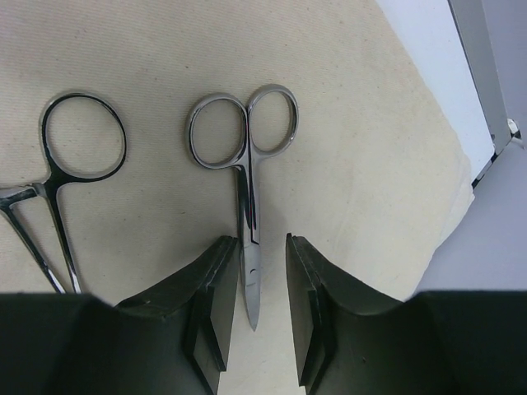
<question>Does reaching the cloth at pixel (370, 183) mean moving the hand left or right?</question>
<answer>Right.</answer>
